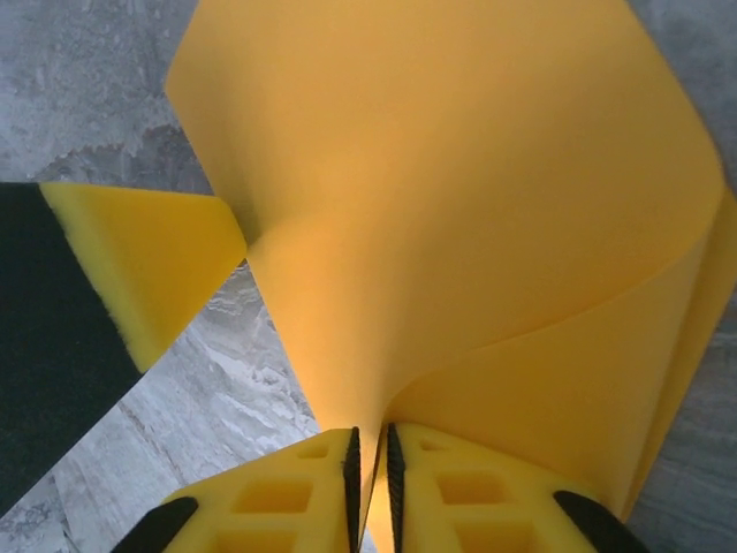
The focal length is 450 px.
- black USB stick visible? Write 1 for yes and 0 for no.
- 0
